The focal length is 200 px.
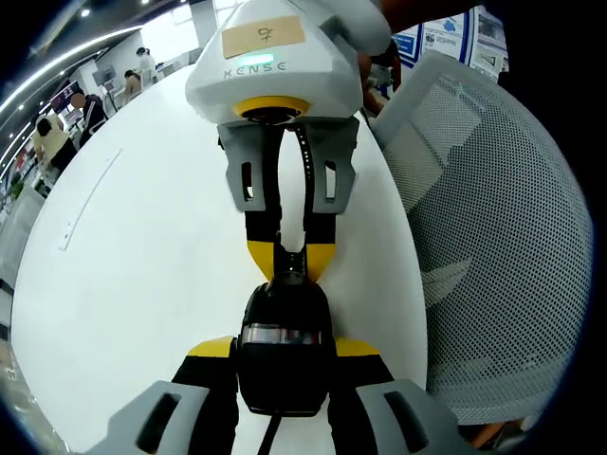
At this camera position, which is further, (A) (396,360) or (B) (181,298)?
(B) (181,298)

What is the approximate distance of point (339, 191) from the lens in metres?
0.122

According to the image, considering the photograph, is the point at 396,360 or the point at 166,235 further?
the point at 166,235

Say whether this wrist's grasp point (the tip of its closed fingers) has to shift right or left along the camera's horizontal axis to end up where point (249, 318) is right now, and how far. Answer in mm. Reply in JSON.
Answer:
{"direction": "left", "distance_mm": 24}

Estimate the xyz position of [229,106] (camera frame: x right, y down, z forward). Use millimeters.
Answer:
(-26, -56, 67)

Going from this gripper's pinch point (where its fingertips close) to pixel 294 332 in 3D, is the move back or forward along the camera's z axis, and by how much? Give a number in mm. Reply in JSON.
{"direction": "back", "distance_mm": 35}

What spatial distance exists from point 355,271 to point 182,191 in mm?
243

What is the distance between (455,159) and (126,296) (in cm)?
43.5

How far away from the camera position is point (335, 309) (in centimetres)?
16.2

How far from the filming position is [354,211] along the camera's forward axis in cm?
20.7

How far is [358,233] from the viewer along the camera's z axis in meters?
0.195

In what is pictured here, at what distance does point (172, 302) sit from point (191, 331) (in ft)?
0.124

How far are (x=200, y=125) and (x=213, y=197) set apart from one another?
0.246 m

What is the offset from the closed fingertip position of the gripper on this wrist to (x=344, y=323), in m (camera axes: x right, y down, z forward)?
(0.040, 0.011, 0.039)

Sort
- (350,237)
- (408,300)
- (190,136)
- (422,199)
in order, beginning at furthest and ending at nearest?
(190,136)
(422,199)
(350,237)
(408,300)

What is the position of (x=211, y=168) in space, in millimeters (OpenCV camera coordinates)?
(-120, -107, 263)

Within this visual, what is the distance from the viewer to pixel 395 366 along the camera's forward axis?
13.2 cm

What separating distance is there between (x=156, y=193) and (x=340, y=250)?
27.9cm

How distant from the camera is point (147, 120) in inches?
18.25

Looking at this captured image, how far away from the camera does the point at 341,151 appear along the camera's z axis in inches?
4.27

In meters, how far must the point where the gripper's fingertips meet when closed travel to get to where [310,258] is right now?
0.057

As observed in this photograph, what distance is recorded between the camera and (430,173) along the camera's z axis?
212mm

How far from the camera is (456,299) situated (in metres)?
0.149

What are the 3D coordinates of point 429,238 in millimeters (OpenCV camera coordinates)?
(164, -3, 203)

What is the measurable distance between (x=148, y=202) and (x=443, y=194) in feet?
1.343

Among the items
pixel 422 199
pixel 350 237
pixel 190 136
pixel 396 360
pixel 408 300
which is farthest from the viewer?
pixel 190 136

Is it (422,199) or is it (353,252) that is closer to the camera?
(353,252)
